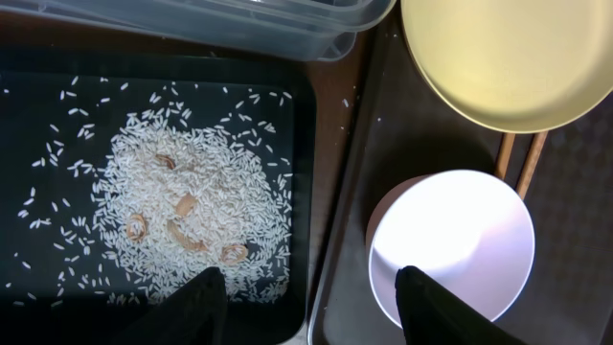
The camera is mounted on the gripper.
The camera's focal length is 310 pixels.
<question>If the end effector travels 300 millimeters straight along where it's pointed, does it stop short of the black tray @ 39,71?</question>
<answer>Nope</answer>
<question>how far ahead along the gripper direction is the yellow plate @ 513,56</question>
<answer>18.3 centimeters</answer>
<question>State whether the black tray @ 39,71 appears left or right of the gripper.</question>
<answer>Left</answer>
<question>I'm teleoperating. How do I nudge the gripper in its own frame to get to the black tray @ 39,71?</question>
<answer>Left: 17.5 centimeters, up: 4.3 centimeters, forward: 13.8 centimeters</answer>
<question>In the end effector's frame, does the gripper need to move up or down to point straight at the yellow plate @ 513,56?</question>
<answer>Up</answer>
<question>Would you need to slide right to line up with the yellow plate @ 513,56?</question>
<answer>Yep</answer>
